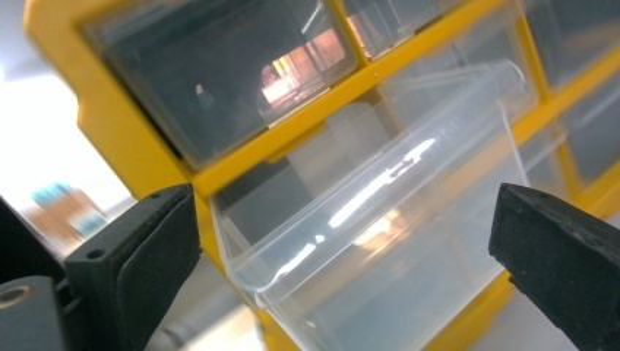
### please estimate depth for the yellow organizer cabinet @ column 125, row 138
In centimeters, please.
Somewhere near 14.3 cm.

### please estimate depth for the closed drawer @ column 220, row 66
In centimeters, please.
Somewhere near 16.4 cm.

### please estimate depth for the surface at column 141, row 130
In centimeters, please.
Somewhere near 14.5 cm.

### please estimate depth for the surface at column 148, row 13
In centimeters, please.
Somewhere near 14.8 cm.

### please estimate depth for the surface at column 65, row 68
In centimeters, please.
Somewhere near 13.4 cm.

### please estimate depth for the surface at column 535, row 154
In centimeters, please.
Somewhere near 23.3 cm.

